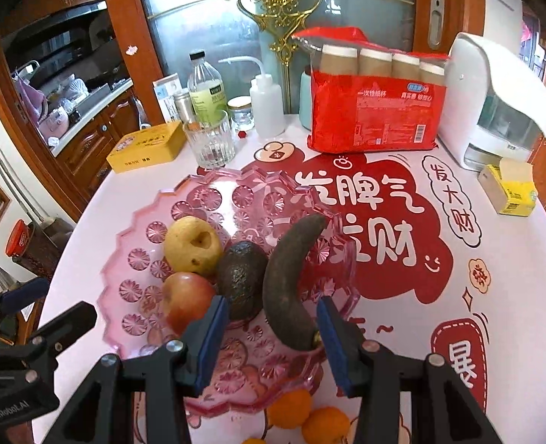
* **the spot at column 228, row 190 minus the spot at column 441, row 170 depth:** -2.7 inches
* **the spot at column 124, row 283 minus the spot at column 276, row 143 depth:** -8.5 inches
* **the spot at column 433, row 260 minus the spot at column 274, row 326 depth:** 3.0 inches
